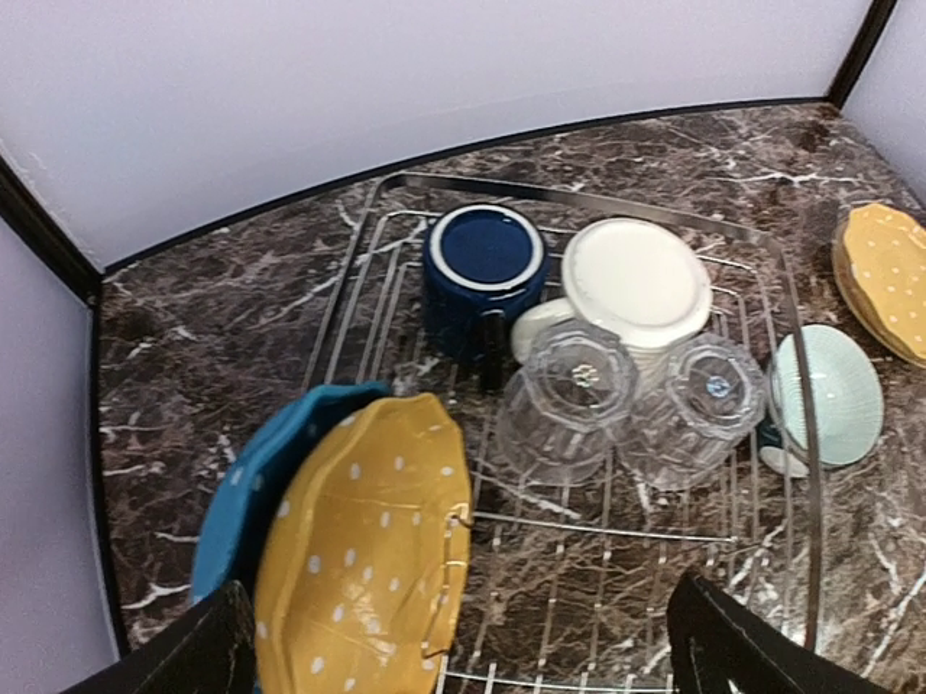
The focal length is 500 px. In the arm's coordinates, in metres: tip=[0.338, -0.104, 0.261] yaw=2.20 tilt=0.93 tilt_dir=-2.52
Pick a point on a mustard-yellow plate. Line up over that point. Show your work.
Mustard-yellow plate: pixel (362, 579)
Spot straight below the gripper: (460, 605)
Error right in the picture ~ -0.046 m
Error up in the picture ~ 0.013 m
Picture right, in the arm's axes = (cos(yaw), sin(yaw)) = (cos(2.20), sin(2.20)) = (-0.589, 0.808)
Picture up, in the arm's axes = (-sin(yaw), cos(yaw)) = (-0.808, -0.589)
Move = error right * picture right + error up * picture up = -0.046 * (-0.589, 0.808) + 0.013 * (-0.808, -0.589) = (0.017, -0.045) m
New position = tip + move = (0.338, -0.104) + (0.017, -0.045) = (0.355, -0.149) m
Distance to move = sqrt(0.017**2 + (-0.045)**2) = 0.048 m
Lined up to begin with (within 0.02 m)? 0.048 >= 0.02, so no
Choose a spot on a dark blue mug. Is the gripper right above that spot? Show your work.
Dark blue mug: pixel (486, 256)
Spot straight below the gripper: (460, 605)
Error right in the picture ~ 0.019 m
Error up in the picture ~ 0.200 m
Picture right, in the arm's axes = (cos(yaw), sin(yaw)) = (cos(2.20), sin(2.20)) = (-0.589, 0.808)
Picture up, in the arm's axes = (-sin(yaw), cos(yaw)) = (-0.808, -0.589)
Move = error right * picture right + error up * picture up = 0.019 * (-0.589, 0.808) + 0.200 * (-0.808, -0.589) = (-0.173, -0.102) m
New position = tip + move = (0.338, -0.104) + (-0.173, -0.102) = (0.165, -0.206) m
Distance to move = sqrt((-0.173)**2 + (-0.102)**2) = 0.201 m
Lined up (within 0.02 m)? 0.201 >= 0.02, so no
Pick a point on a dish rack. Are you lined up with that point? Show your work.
Dish rack: pixel (576, 567)
Spot straight below the gripper: (460, 605)
Error right in the picture ~ 0.082 m
Error up in the picture ~ 0.023 m
Picture right, in the arm's axes = (cos(yaw), sin(yaw)) = (cos(2.20), sin(2.20)) = (-0.589, 0.808)
Picture up, in the arm's axes = (-sin(yaw), cos(yaw)) = (-0.808, -0.589)
Move = error right * picture right + error up * picture up = 0.082 * (-0.589, 0.808) + 0.023 * (-0.808, -0.589) = (-0.067, 0.053) m
New position = tip + move = (0.338, -0.104) + (-0.067, 0.053) = (0.271, -0.051) m
Distance to move = sqrt((-0.067)**2 + 0.053**2) = 0.085 m
Lined up (within 0.02 m)? 0.085 >= 0.02, so no
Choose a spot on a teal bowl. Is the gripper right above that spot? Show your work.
Teal bowl: pixel (844, 376)
Spot straight below the gripper: (460, 605)
Error right in the picture ~ 0.307 m
Error up in the picture ~ 0.131 m
Picture right, in the arm's axes = (cos(yaw), sin(yaw)) = (cos(2.20), sin(2.20)) = (-0.589, 0.808)
Picture up, in the arm's axes = (-sin(yaw), cos(yaw)) = (-0.808, -0.589)
Move = error right * picture right + error up * picture up = 0.307 * (-0.589, 0.808) + 0.131 * (-0.808, -0.589) = (-0.287, 0.171) m
New position = tip + move = (0.338, -0.104) + (-0.287, 0.171) = (0.051, 0.067) m
Distance to move = sqrt((-0.287)**2 + 0.171**2) = 0.334 m
Lined up (within 0.02 m)? 0.334 >= 0.02, so no
